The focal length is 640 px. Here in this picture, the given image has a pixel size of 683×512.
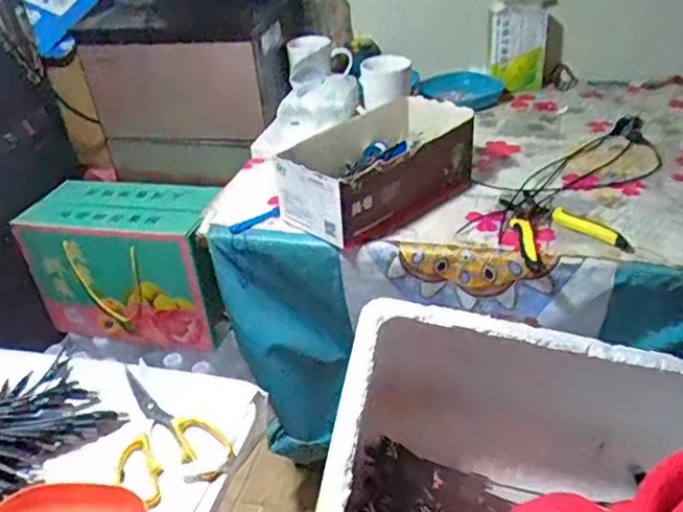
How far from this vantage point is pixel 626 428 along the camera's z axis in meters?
0.740

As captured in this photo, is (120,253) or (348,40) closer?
(120,253)

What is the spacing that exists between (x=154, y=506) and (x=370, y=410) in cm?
35.5

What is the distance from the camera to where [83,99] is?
1106mm

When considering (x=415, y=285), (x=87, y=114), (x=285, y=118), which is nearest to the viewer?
(x=415, y=285)

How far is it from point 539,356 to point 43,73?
92.8 cm

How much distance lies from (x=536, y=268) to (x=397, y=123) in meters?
0.287

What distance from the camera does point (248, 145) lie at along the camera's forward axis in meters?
0.993

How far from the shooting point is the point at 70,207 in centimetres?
107.1

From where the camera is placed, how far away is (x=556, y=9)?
3.131ft

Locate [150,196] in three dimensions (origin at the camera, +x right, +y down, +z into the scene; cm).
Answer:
(-31.6, -9.8, 106.6)

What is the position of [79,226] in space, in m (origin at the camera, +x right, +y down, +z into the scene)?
(-0.418, -0.048, 1.028)

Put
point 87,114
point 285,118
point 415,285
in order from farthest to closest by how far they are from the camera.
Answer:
point 87,114
point 285,118
point 415,285

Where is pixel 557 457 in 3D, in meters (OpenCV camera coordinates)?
(0.274, 0.256, 0.819)

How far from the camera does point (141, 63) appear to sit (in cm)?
105.5

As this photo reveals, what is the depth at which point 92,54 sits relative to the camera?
1.070 metres

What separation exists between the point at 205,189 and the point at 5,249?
0.351 metres

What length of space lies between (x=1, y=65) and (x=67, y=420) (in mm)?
671

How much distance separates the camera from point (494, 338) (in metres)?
0.671

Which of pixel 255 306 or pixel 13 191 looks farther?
pixel 13 191

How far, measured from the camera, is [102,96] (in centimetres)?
109.9

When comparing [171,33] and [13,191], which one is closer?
[13,191]

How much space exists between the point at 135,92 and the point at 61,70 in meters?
0.137
